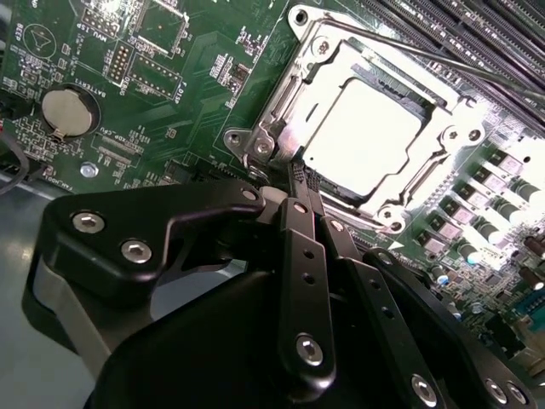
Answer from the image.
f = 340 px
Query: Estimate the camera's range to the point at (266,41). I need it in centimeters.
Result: The point at (266,41) sits about 13.3 cm away.
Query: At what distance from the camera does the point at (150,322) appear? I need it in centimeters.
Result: Depth: 7.0 cm.
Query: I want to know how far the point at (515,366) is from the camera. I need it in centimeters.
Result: 19.4 cm from the camera.
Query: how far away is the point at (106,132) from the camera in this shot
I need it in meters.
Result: I'd say 0.149 m.
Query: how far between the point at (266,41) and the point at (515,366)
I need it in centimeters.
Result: 22.4 cm or so.
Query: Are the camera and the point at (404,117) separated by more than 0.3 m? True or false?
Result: false
